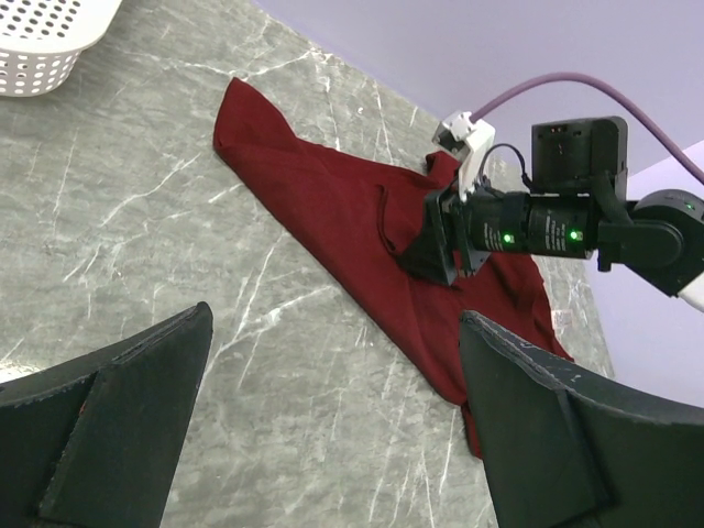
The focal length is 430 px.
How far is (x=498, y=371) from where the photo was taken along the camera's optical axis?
0.109 metres

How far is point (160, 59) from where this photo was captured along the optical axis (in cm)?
45.9

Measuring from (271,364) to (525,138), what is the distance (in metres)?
0.679

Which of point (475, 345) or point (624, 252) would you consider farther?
point (624, 252)

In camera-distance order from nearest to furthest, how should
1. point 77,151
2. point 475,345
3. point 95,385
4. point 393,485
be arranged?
point 95,385 → point 475,345 → point 77,151 → point 393,485

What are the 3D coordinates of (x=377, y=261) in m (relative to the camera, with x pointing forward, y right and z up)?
(0.531, 0.034, 0.007)

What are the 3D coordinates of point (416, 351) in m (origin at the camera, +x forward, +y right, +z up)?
(0.507, 0.078, -0.100)

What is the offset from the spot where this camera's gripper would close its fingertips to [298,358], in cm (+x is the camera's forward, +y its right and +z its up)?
(27.1, -4.5, -7.1)

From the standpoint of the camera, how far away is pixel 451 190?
16.58 inches

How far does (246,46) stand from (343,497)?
21.01 inches

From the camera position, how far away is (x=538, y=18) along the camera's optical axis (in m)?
0.613

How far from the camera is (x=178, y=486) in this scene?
32.0cm

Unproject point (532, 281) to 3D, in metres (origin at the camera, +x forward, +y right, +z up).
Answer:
(0.665, 0.283, -0.022)

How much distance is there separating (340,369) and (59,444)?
1.248ft

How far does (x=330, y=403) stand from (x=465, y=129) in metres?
0.289

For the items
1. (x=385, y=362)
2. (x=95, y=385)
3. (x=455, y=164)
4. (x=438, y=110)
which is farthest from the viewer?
(x=438, y=110)

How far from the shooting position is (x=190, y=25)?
0.504 metres

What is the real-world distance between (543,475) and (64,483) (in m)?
0.089

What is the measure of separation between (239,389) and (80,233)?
0.183 m

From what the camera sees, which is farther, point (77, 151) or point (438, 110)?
point (438, 110)

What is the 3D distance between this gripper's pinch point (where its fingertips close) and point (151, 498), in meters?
0.073

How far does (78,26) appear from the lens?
1.336 feet

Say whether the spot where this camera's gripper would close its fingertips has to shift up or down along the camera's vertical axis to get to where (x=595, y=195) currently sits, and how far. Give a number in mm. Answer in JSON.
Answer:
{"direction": "up", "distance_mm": 76}

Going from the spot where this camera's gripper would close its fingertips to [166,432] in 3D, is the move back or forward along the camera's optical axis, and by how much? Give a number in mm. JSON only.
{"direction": "back", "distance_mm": 35}

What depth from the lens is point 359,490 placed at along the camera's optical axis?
40.5 centimetres

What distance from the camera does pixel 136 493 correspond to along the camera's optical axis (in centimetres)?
10.0

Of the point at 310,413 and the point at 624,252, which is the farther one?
the point at 310,413
